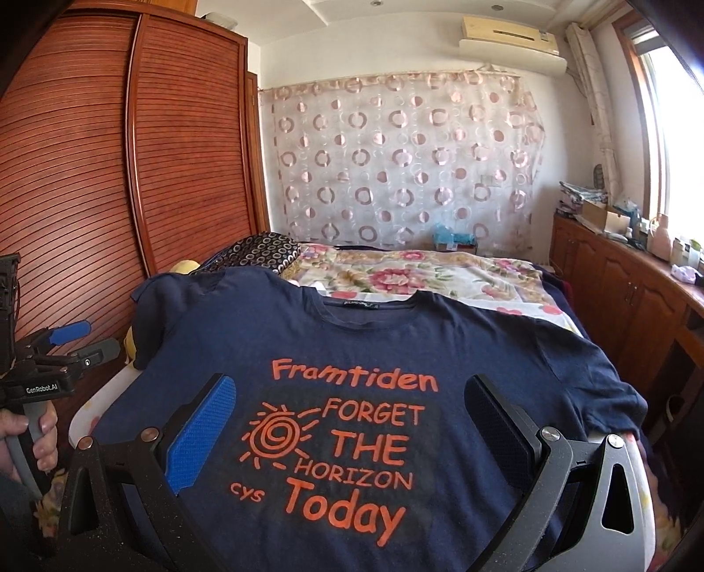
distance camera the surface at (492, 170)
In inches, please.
65.6
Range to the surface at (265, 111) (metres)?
1.904
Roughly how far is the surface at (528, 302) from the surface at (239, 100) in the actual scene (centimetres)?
164.8
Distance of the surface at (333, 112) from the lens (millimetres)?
1798
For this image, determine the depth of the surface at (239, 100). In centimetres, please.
104.9
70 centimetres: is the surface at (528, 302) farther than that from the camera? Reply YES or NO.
YES
